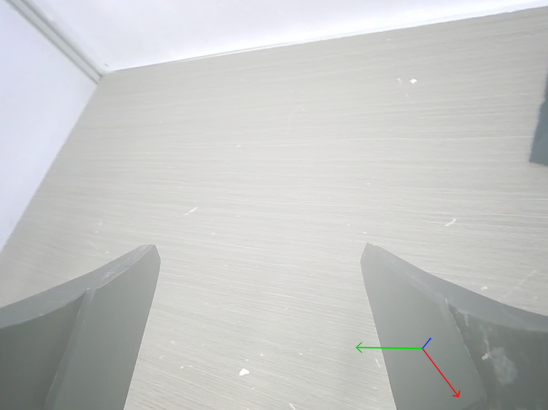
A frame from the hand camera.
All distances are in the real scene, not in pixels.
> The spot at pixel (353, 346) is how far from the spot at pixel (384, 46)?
0.420 meters
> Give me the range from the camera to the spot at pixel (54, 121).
0.804 meters
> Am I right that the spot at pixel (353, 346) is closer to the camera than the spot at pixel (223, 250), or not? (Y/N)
Y
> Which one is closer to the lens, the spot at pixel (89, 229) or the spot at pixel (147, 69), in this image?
the spot at pixel (89, 229)
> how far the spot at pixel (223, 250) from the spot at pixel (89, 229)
0.283 meters
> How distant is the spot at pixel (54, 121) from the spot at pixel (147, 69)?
0.252 meters
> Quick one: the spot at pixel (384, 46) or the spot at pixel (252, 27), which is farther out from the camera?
the spot at pixel (252, 27)
